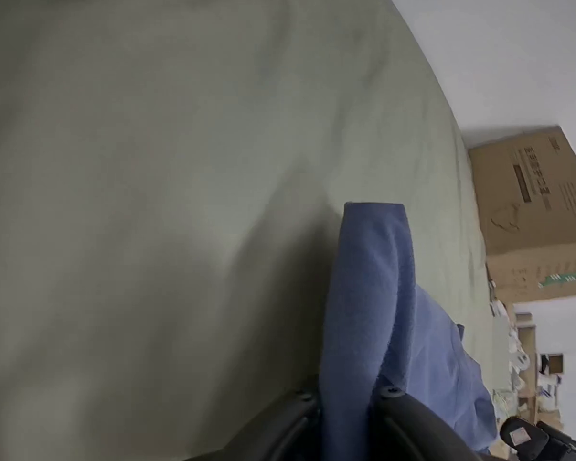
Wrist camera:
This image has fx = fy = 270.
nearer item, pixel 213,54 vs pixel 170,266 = pixel 170,266
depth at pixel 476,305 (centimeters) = 49.7
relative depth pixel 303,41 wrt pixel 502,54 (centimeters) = -46.7
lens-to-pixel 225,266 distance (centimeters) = 11.3
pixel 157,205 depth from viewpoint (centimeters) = 9.8
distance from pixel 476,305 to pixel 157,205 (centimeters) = 64.6
